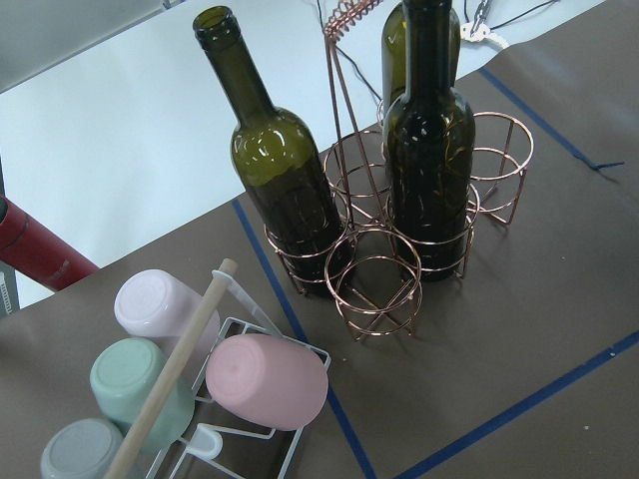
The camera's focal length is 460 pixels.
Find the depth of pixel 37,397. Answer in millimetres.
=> 554 mm
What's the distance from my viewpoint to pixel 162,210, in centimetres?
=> 76.9 cm
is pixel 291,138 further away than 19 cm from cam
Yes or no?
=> yes
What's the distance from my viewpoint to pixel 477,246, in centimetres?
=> 54.3 cm
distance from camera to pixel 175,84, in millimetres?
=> 936 mm
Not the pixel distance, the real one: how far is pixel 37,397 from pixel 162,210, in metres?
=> 0.331 m
